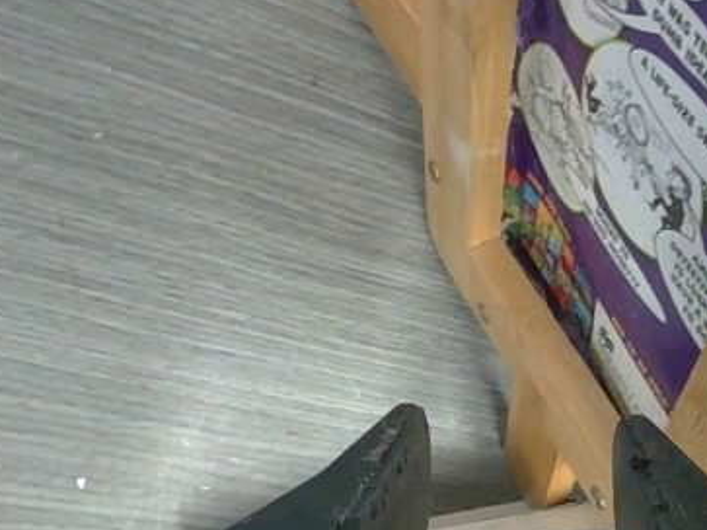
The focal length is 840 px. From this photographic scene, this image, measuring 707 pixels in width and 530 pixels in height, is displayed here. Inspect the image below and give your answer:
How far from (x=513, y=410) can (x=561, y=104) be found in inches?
5.02

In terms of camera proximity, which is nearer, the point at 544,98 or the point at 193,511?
the point at 544,98

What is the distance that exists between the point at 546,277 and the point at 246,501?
13.1cm

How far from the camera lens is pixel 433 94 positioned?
228 millimetres

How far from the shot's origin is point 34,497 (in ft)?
0.914

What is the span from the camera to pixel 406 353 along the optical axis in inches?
11.76

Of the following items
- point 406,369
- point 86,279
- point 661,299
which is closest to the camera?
point 661,299

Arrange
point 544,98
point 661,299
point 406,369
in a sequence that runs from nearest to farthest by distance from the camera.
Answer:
1. point 661,299
2. point 544,98
3. point 406,369

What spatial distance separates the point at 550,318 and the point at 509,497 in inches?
4.12

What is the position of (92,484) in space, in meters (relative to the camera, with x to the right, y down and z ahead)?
(-0.080, 0.069, 0.282)

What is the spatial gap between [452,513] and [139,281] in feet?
0.447

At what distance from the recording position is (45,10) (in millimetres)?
267

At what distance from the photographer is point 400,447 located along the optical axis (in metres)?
0.119

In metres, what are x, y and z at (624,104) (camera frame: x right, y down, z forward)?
(0.052, -0.031, 0.157)

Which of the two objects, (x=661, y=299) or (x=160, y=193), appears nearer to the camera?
(x=661, y=299)

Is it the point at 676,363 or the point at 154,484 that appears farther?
the point at 154,484

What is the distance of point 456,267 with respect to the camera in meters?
0.271

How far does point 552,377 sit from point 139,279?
132 mm

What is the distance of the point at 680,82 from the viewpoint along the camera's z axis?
0.135 meters

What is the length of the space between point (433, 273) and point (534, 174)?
8.8 centimetres

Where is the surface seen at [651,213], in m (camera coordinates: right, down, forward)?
(0.059, -0.011, 0.161)

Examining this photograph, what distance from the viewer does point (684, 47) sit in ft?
0.427

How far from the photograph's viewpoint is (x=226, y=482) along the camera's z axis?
0.290 metres
